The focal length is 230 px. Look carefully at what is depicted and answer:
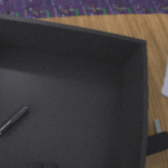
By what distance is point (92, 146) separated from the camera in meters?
0.268

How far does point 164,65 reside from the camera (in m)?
0.335

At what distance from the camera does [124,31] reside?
13.46 inches

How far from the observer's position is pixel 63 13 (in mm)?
1202

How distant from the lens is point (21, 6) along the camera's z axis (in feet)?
3.826
